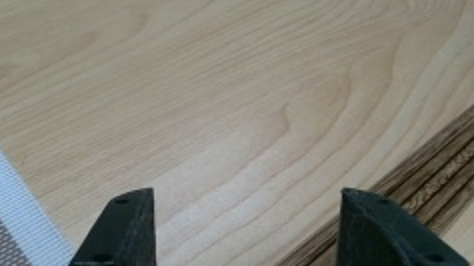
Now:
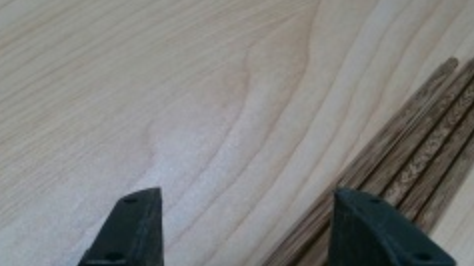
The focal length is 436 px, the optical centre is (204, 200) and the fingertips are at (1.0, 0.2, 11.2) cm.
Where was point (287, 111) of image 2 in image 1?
[369, 117]
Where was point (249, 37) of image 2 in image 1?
[350, 57]
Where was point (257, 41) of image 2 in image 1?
[355, 61]
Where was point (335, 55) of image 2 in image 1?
[411, 76]
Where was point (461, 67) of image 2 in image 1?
out of view
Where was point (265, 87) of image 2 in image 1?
[360, 93]
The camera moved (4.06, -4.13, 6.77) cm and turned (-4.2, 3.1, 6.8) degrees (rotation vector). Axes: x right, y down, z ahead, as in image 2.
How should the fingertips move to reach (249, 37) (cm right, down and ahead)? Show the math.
Same point in image 1: (350, 57)
Lens distortion: small
Without the rotation = (350, 57) rotated by (4.2, -3.1, -6.8) degrees = (308, 8)
Parallax in x = 308 − 249 = 59 px
Pixels from centre = 308 − 204 = 104 px
Depth = (focal length × move right − pixels from centre × move ahead) ÷ parallax = (436 × 4.06 − 104 × 6.77) ÷ 59 = (1770.16 − 704.08) ÷ 59 = 1066.08 ÷ 59 = 18.1 cm
Right of the camera = (x − centre x) × depth ÷ focal length = (249 − 204) × 18.1 ÷ 436 = 1.9 cm
Down from the camera = (y − centre y) × depth ÷ focal length = (37 − 200) × 18.1 ÷ 436 = -6.8 cm
From the fingertips = (right, down, depth) − fingertips = (1.9, -6.8, 18.1) − (1.0, 0.2, 11.2) = (0.9, -7.0, 6.9) cm
If I closed now, would that point be between the fingertips? no
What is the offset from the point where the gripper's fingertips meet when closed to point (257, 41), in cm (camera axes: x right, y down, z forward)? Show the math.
Same point in image 1: (355, 61)
Lens distortion: small
Without the rotation = (355, 61) rotated by (4.2, -3.1, -6.8) degrees = (313, 12)
Parallax in x = 313 − 257 = 56 px
Pixels from centre = 313 − 204 = 109 px
Depth = (focal length × move right − pixels from centre × move ahead) ÷ parallax = (436 × 4.06 − 109 × 6.77) ÷ 56 = (1770.16 − 737.93) ÷ 56 = 1032.23 ÷ 56 = 18.4 cm
Right of the camera = (x − centre x) × depth ÷ focal length = (257 − 204) × 18.4 ÷ 436 = 2.2 cm
Down from the camera = (y − centre y) × depth ÷ focal length = (41 − 200) × 18.4 ÷ 436 = -6.7 cm
From the fingertips = (right, down, depth) − fingertips = (2.2, -6.7, 18.4) − (1.0, 0.2, 11.2) = (1.2, -6.9, 7.2) cm
If I closed now, would that point be between the fingertips? no
